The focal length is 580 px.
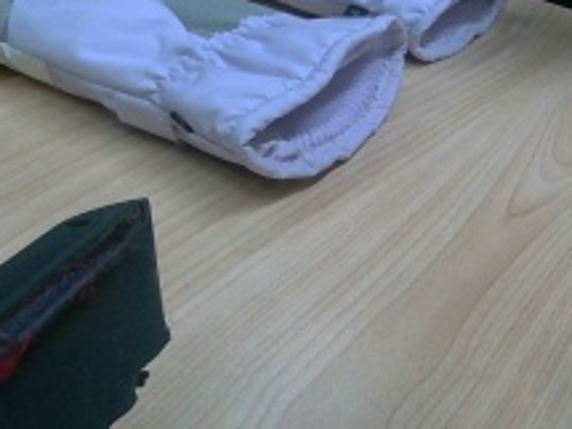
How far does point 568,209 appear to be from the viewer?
0.203m

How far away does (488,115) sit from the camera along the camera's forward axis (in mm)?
258

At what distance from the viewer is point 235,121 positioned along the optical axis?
190 mm

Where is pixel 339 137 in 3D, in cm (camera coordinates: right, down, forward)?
(2.1, -3.0, 22.4)

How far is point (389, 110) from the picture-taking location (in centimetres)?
25.9

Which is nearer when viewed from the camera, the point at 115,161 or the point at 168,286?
the point at 168,286

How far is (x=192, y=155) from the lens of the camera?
230mm

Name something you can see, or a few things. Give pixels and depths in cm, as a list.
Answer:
- palm-up glove [152, 51]: 22.7 cm

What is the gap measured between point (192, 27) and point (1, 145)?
0.087 metres

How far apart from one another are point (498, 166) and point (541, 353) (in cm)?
9.4

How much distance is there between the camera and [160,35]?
23.1 centimetres

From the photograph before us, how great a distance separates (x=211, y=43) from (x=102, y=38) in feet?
0.134

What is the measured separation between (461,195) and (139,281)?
0.149m

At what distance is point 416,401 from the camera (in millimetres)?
143

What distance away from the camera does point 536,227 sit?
195mm

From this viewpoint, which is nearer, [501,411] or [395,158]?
[501,411]

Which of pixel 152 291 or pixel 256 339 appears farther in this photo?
pixel 256 339

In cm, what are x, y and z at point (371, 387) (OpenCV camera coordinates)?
(2.2, 4.4, 14.7)
